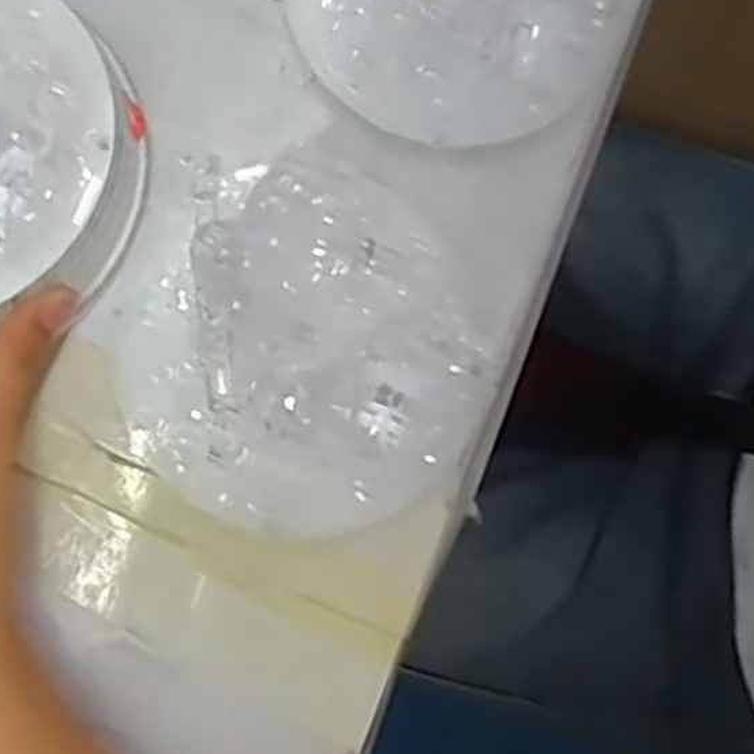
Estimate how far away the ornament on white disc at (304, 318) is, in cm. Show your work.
Opposite edges: (394, 191), (223, 521)
Physical size ≈ 13.2 cm
Size in the image = √((394 - 223)² + (521 - 191)²) = 372 px
Focal length ≈ 960 px
Depth = focal length · physical size / size in the image = 960 · 13.2 / 372 = 34.1 cm
